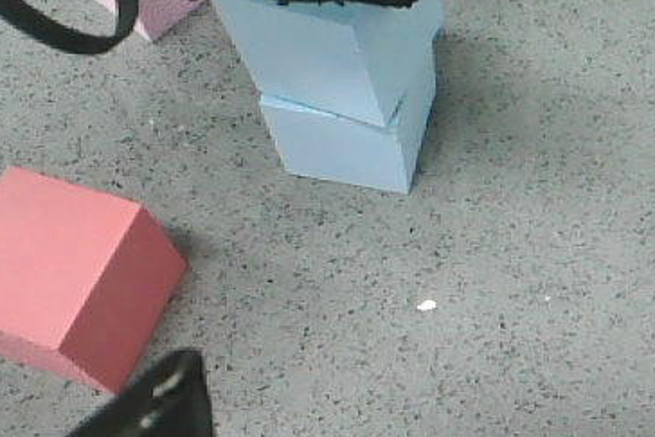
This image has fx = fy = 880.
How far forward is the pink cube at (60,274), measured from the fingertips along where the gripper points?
195 mm

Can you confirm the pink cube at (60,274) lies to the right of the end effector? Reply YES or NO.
NO

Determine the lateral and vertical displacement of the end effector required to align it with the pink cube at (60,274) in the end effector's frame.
152 mm to the left / 83 mm down

